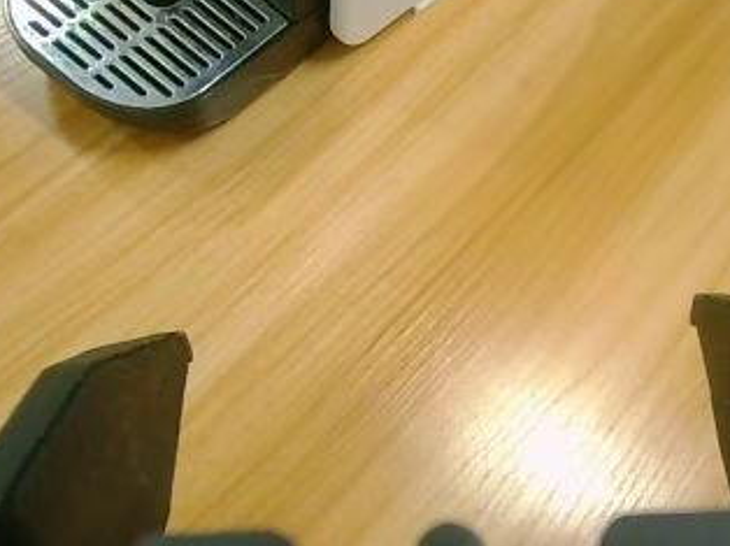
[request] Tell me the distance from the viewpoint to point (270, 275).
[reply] 264 mm.
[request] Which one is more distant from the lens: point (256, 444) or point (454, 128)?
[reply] Point (454, 128).
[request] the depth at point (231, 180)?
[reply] 280 mm.
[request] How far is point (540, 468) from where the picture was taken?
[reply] 240 mm.
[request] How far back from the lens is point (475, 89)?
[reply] 313 mm.
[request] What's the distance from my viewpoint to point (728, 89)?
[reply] 331 mm.
